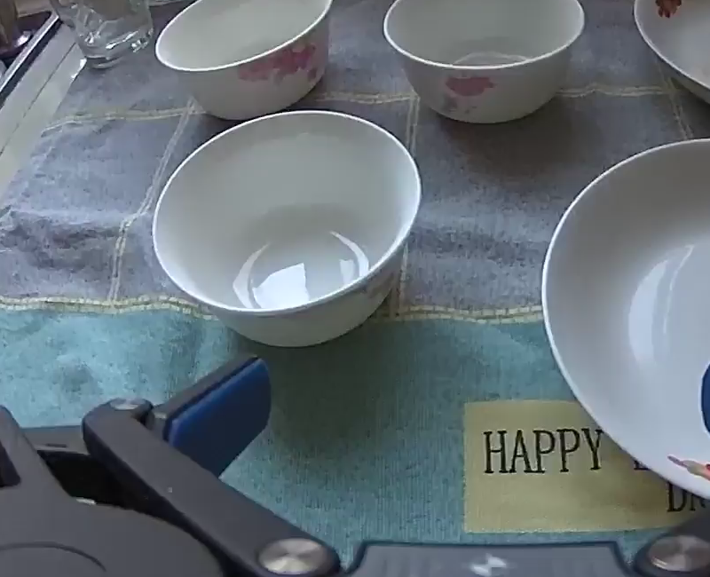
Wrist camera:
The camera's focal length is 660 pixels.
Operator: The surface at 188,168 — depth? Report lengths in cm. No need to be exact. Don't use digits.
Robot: Twenty-eight centimetres
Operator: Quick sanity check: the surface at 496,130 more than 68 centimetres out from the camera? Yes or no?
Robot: No
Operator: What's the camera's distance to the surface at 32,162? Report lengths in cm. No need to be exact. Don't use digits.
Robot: Forty centimetres
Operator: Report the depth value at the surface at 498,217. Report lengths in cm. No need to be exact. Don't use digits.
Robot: Thirty centimetres
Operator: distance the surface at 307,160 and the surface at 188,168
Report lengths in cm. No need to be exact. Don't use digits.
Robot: Five centimetres
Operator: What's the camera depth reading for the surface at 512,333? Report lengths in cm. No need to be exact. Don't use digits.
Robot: Twenty-seven centimetres
